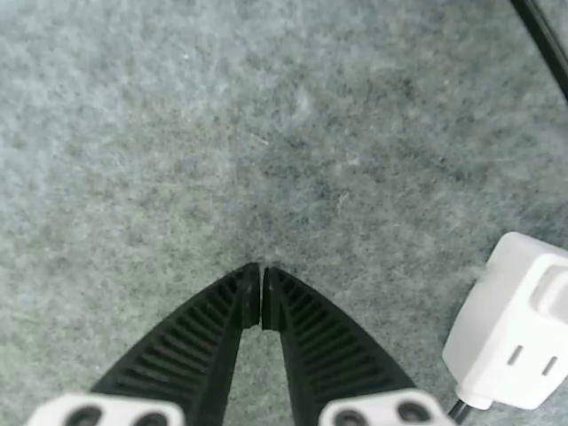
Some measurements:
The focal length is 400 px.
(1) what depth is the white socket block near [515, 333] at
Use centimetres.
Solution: 11.5 centimetres
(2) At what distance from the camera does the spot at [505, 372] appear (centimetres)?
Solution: 11.9 centimetres
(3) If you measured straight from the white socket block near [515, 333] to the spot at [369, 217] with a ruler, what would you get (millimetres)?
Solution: 52 millimetres
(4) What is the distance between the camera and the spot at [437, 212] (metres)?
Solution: 0.123 metres
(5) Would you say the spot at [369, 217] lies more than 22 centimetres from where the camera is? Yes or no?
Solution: no
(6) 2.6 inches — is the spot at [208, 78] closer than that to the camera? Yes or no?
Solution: no
